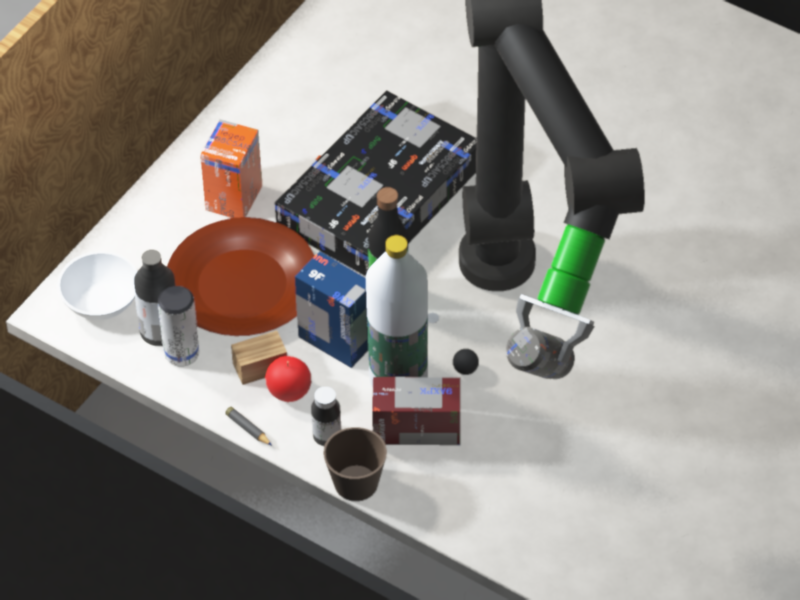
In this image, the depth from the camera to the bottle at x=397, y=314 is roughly 425 centimeters.
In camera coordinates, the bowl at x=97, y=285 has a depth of 455 centimeters.
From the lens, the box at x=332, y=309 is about 436 centimeters away.
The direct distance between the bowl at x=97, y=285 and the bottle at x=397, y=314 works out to 55 centimeters.
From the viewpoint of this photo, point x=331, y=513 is 512 centimeters away.
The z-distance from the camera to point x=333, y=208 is 457 centimeters.
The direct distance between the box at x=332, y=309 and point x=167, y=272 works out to 25 centimeters.
